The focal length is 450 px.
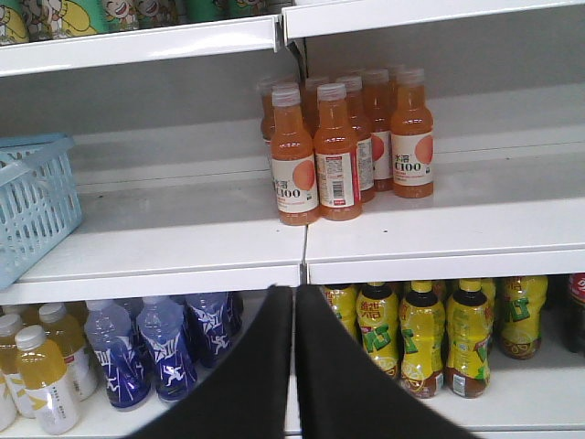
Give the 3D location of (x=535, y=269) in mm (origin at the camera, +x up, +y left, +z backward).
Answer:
(-76, -293, -550)

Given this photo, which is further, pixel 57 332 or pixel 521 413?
pixel 57 332

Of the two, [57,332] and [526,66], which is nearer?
[57,332]

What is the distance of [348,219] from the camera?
0.677 meters

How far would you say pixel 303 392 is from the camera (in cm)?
9.3

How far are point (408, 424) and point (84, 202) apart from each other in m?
0.922

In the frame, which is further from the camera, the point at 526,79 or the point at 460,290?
the point at 526,79

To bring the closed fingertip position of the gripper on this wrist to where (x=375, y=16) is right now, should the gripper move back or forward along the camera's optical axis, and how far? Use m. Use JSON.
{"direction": "forward", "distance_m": 0.333}

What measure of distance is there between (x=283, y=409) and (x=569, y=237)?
599 millimetres

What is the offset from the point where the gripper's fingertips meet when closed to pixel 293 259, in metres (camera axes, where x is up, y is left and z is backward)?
(-0.039, -0.003, -0.471)

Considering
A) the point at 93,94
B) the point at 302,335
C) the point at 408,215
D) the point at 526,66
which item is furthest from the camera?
the point at 93,94

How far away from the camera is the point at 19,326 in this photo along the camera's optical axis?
745mm

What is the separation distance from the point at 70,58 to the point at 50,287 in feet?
1.014

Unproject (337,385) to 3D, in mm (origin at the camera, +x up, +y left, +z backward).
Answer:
(-29, -7, -73)

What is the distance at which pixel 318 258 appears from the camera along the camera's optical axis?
0.586 metres

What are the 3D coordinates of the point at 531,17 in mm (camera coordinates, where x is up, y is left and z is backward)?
(316, -401, -765)

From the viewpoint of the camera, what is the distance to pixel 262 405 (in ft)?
0.217

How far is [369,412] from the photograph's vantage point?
0.065m

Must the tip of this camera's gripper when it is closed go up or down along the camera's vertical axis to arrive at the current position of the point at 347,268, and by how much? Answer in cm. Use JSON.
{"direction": "down", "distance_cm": 4.9}

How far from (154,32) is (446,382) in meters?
0.659

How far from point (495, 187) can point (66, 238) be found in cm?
69.1

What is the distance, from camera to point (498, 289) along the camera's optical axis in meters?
0.755

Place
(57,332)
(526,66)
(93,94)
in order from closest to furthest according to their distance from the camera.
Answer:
1. (57,332)
2. (526,66)
3. (93,94)

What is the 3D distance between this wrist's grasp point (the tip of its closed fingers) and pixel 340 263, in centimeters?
46.2

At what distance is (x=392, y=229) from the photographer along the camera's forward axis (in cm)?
63.8

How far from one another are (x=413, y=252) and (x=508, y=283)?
264 millimetres

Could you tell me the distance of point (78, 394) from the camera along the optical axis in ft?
2.564
